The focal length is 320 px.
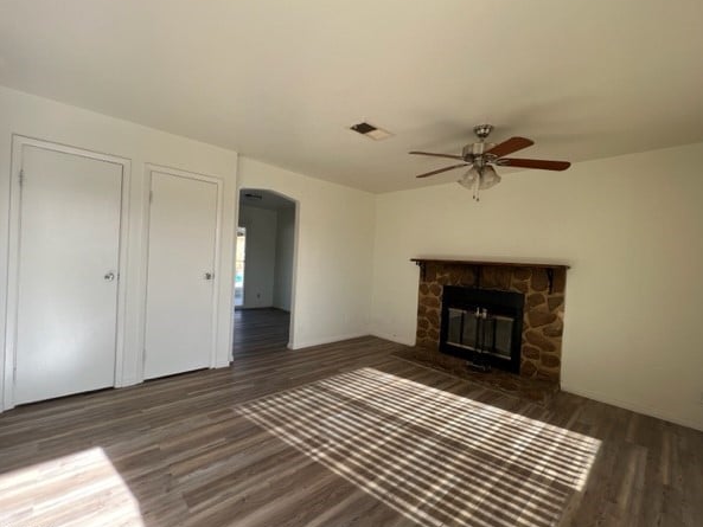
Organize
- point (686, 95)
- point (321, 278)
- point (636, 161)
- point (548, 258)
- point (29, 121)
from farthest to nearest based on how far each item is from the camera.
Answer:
point (321, 278) > point (548, 258) > point (636, 161) > point (29, 121) > point (686, 95)

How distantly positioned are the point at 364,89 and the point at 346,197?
3.03 m

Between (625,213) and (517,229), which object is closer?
(625,213)

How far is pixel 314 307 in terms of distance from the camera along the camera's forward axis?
16.2 ft

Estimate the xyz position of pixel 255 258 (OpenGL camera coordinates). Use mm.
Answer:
(-2360, 114, -8071)

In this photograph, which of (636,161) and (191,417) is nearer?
(191,417)

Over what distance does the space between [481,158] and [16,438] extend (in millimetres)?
3874

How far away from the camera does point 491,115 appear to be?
8.16ft

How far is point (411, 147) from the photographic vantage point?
3294mm

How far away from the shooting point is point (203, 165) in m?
3.57

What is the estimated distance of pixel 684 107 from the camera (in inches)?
87.3

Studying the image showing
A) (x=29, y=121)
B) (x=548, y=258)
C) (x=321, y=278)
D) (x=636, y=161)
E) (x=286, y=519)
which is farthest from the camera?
(x=321, y=278)

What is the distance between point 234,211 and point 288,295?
14.2 ft

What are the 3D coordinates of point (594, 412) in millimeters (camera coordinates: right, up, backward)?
(2304, -1415, -3000)

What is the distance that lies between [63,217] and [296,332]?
9.40 feet

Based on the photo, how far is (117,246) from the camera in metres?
3.09

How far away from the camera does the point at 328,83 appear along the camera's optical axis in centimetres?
219

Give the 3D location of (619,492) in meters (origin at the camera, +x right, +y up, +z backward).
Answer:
(1.63, -1.39, -1.92)

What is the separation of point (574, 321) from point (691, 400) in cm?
108

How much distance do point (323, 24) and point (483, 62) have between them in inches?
36.5

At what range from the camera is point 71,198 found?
9.35 feet

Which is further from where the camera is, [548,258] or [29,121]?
[548,258]

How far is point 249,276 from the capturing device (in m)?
7.95
